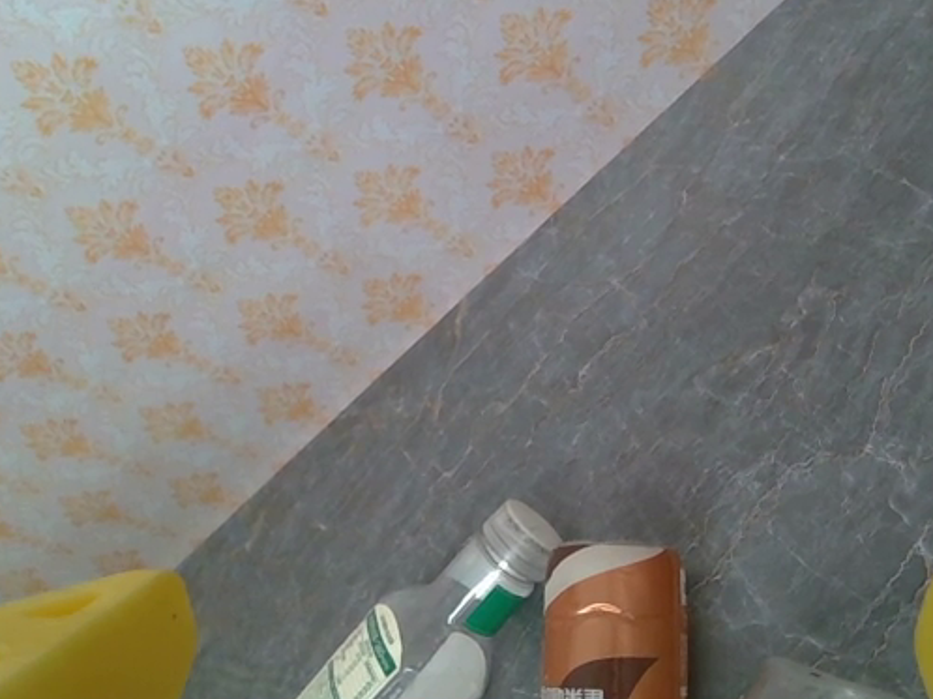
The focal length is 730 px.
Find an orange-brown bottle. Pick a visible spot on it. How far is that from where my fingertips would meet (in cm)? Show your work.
Where the fingertips would meet: at (555, 606), depth ≈ 9.3 cm
Orange-brown bottle: at (613, 651), depth ≈ 27.4 cm
Ahead = object depth − fingertip depth = 27.4 − 9.3 = 18.1 cm
Right of the fingertips ≈ 2.2 cm
Down from the fingertips ≈ 8.5 cm
Distance = √(ahead² + right² + down²) = √(18.1² + 2.2² + 8.5²) = 20.1 cm
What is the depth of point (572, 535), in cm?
38.7
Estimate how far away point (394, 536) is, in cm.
49.3
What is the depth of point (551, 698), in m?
0.278
